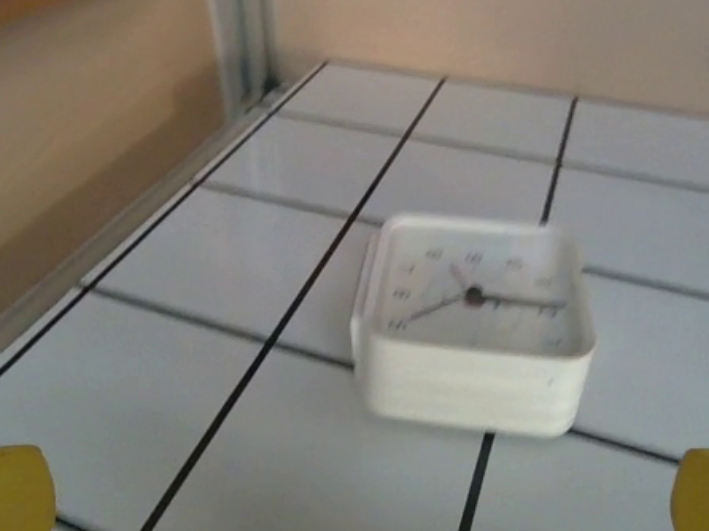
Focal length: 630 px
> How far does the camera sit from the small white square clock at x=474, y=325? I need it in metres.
Somewhere near 0.240 metres.
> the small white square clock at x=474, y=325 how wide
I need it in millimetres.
It measures about 89 millimetres.
